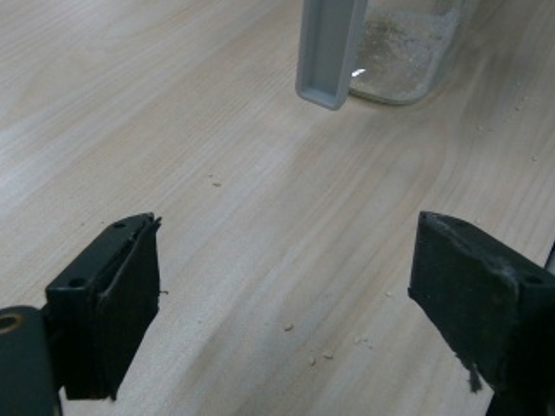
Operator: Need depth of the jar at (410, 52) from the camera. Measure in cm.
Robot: 21.9 centimetres
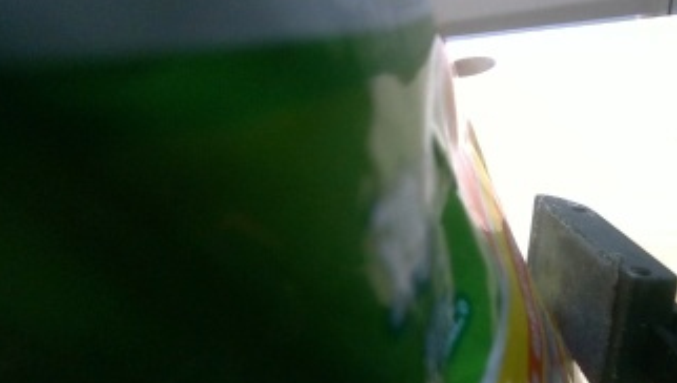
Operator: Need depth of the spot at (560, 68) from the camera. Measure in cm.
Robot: 33.1 centimetres
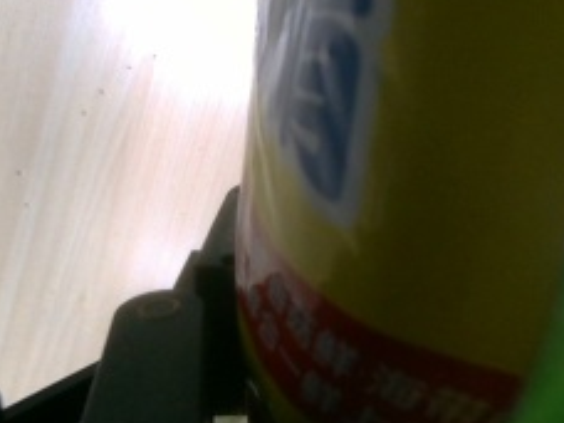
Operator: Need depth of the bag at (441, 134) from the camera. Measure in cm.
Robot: 4.7 centimetres
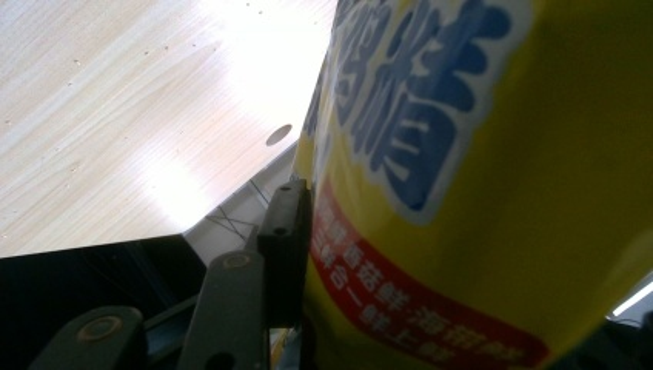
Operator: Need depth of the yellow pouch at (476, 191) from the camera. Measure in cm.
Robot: 4.8 centimetres
